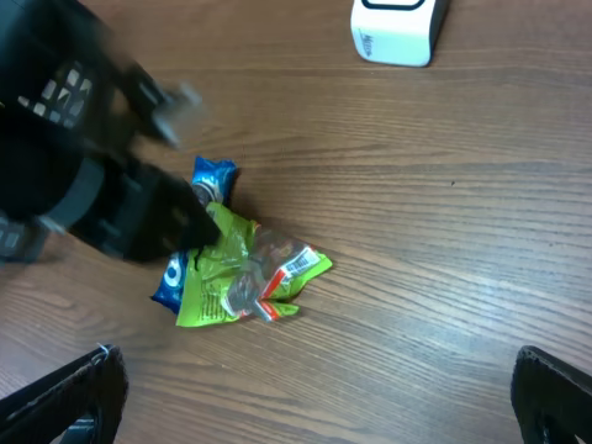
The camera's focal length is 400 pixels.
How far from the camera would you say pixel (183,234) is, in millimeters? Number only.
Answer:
313
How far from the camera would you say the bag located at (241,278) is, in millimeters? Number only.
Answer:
426
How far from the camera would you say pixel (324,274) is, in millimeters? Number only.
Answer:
429
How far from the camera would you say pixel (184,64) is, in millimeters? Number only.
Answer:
624
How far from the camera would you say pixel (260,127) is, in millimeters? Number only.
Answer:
523
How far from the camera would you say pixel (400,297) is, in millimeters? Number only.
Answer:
389
